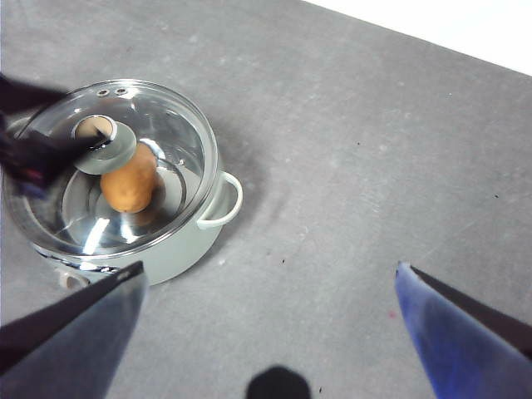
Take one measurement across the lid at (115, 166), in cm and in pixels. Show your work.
Actual span ≈ 23.2 cm
Edges: (13, 217), (206, 121)
Span in pixels = √((206 − 13)² + (217 − 121)²) = 216 px
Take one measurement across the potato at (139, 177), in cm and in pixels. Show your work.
Actual span ≈ 7.6 cm
Edges: (109, 204), (156, 163)
Span in pixels = √((156 − 109)² + (204 − 163)²) = 62 px
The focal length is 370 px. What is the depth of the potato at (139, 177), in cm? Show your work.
Distance from the camera = focal length × actual span / span in pixels = 370 × 7.6 / 62 = 45.4 cm
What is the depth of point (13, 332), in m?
0.080
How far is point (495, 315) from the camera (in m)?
0.094
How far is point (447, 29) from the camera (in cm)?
69.0
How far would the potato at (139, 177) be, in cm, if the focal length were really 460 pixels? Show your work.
Distance from the camera = focal length × actual span / span in pixels = 460 × 7.6 / 62 = 56.4 cm
